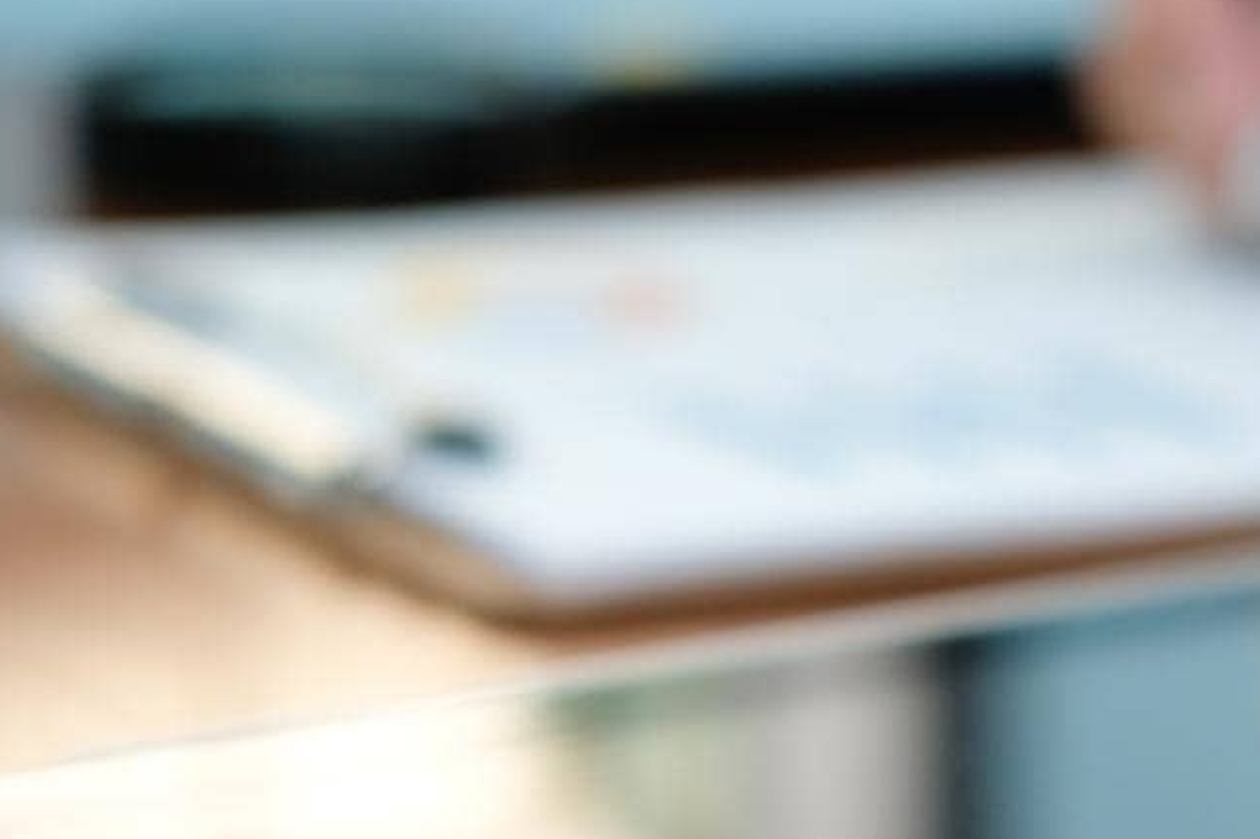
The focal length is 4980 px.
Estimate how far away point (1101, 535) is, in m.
0.598
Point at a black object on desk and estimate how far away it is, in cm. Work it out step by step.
Location: (508, 122)
Edges: (73, 132), (1074, 112)
Apparent size = sqrt((1074 - 73)^2 + (132 - 112)^2) = 1001 px
Real size: about 17.6 cm
Depth = focal length * real size / apparent size = 4980 * 17.6 / 1001 = 87.6 cm
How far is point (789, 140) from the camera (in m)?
0.972
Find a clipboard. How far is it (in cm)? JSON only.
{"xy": [871, 362], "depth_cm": 67.5}
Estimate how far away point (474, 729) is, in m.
0.453
